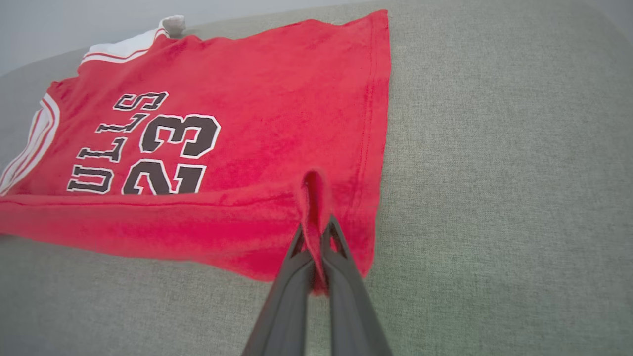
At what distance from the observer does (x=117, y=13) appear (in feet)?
1.736

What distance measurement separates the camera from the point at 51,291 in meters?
0.197

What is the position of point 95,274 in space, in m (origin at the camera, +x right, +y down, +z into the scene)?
(-0.183, 0.081, 0.193)

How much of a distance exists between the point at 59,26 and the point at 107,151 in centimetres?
64.4

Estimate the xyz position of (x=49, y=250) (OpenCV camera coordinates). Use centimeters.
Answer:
(-24.6, 6.8, 21.1)

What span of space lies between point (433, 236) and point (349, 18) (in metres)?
0.268

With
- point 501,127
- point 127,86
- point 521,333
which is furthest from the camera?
point 127,86

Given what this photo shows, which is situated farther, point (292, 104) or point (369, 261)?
point (292, 104)

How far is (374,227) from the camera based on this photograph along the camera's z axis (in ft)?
0.545

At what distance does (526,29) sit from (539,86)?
7.8 centimetres

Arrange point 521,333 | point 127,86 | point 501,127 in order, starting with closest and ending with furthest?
point 521,333 < point 501,127 < point 127,86

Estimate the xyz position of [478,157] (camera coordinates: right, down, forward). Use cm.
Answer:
(11.9, -1.4, 17.4)

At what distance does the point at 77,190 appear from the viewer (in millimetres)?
222

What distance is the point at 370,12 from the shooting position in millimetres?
290

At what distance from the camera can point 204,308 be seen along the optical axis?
0.167 metres

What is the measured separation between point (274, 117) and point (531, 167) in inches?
7.94

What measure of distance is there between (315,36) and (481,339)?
0.292 m

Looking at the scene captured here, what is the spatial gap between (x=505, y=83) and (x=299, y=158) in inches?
7.41

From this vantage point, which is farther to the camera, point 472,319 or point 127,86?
point 127,86

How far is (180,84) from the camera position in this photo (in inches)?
10.23

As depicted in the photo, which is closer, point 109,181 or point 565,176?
point 565,176

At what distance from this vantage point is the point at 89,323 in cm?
18.1

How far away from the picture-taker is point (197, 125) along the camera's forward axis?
228mm
